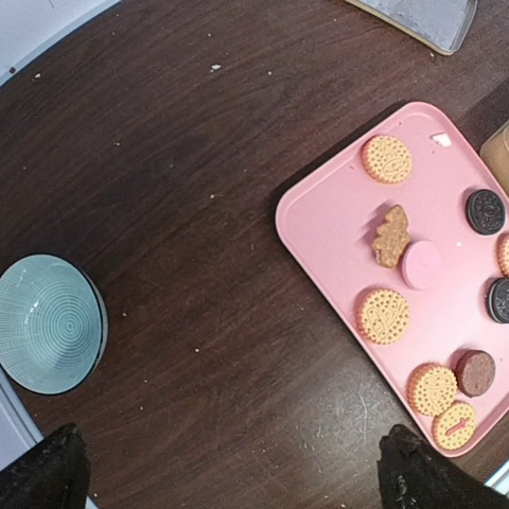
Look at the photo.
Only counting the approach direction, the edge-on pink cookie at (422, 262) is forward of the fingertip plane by 198 mm.
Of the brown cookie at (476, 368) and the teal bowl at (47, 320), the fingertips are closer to the teal bowl.
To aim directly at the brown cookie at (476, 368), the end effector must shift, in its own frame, down.
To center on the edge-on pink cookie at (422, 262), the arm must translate right.
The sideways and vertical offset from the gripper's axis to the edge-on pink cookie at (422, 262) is 166 mm to the right and 28 mm down.
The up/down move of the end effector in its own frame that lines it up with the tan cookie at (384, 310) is 64 mm down.
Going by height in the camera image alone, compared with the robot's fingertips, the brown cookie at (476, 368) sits higher.
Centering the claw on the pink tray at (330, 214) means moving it 84 mm to the right and 3 mm up.
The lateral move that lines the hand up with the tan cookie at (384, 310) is 128 mm to the right.
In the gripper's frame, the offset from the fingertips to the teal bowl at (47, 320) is 162 mm to the left, 73 mm down and 172 mm forward.
